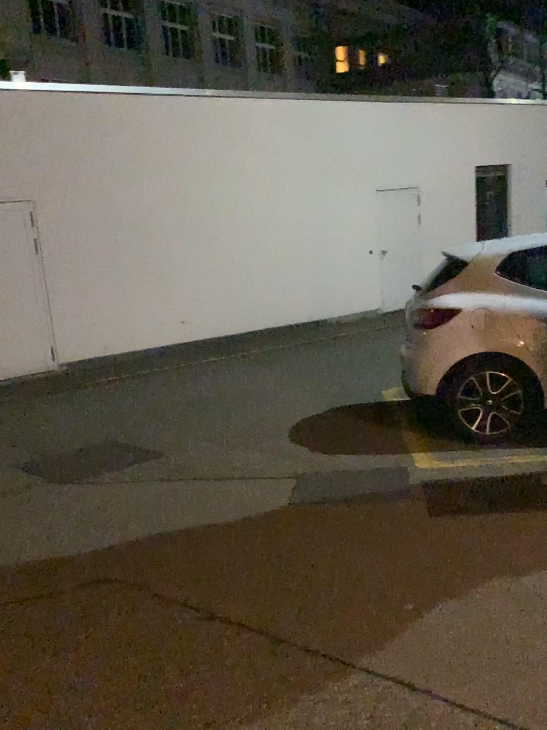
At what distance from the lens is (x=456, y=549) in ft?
12.1

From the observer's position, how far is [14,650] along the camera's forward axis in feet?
10.4

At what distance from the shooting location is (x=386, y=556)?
12.1 ft

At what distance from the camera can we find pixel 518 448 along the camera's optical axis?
4839 mm

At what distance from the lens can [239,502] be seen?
460 cm

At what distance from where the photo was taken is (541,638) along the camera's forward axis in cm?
282

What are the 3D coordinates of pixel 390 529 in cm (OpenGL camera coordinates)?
(58, -81, -402)

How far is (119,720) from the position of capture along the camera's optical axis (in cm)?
262

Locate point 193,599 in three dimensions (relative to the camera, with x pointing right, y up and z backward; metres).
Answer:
(-0.34, -0.99, -3.46)

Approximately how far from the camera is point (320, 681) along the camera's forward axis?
2720 mm

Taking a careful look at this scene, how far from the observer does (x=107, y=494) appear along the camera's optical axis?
16.2 feet

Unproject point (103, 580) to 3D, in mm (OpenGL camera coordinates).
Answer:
(-778, -987, -3772)
